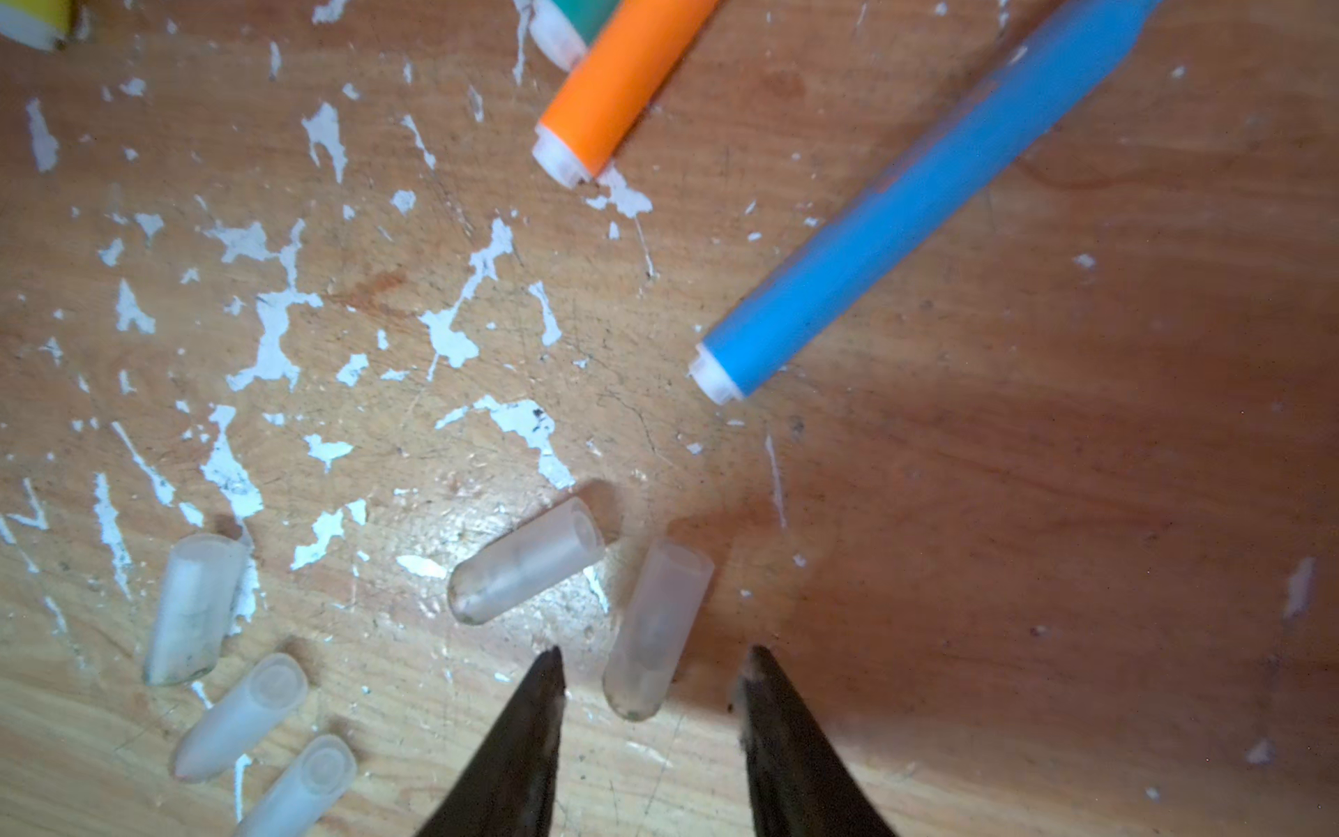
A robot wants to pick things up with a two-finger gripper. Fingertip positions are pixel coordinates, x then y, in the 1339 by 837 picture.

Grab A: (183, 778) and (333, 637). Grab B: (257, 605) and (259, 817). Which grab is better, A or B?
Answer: A

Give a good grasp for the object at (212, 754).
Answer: [[201, 794], [308, 612]]

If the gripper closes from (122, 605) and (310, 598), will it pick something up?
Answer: Yes

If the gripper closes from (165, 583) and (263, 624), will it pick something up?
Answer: Yes

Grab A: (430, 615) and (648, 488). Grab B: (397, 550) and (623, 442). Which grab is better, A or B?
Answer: A

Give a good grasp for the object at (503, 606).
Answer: [[497, 485], [570, 626]]

